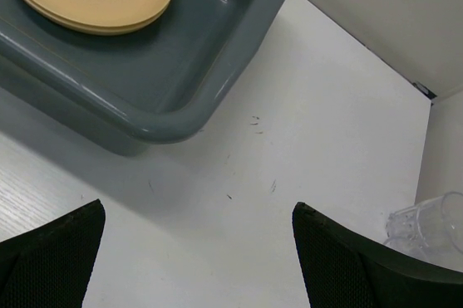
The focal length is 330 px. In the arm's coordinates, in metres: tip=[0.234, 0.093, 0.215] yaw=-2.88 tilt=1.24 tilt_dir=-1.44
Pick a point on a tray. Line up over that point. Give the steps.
Tray: pixel (137, 90)
Where the gripper would land: (134, 250)
Error right in the image ≈ -0.012 m
Error up in the image ≈ 0.183 m
Image right, in the arm's axes = (cos(yaw), sin(yaw)) = (cos(-2.88), sin(-2.88)) = (-0.966, -0.259)
Image up, in the arm's axes = (-sin(yaw), cos(yaw)) = (0.259, -0.966)
Move = error right × image right + error up × image up = -0.012 × (-0.966, -0.259) + 0.183 × (0.259, -0.966) = (0.059, -0.174) m
Target = tip + move = (0.234, 0.093) + (0.059, -0.174) = (0.293, -0.081) m
Length of the move = √(0.059² + (-0.174)²) = 0.184 m
Lined up already (within 0.02 m)? 0.184 ≥ 0.02, so no
